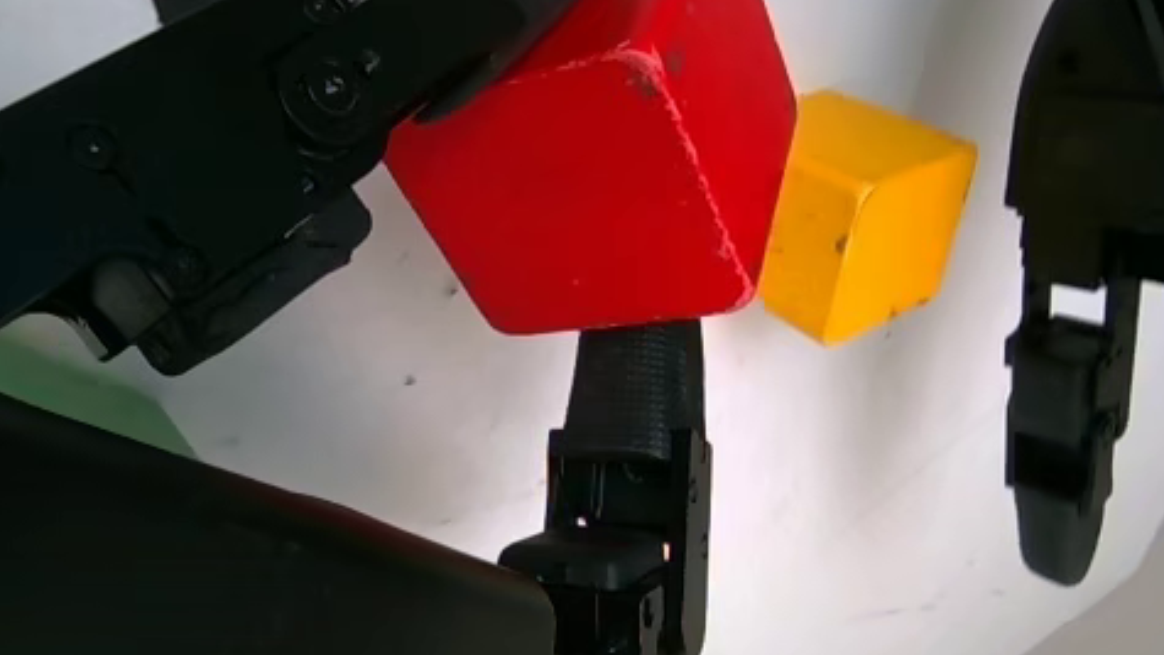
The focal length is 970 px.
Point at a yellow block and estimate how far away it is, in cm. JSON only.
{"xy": [861, 214], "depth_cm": 23.2}
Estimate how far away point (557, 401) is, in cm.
28.7
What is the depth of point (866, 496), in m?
0.446
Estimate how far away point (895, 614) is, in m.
0.555
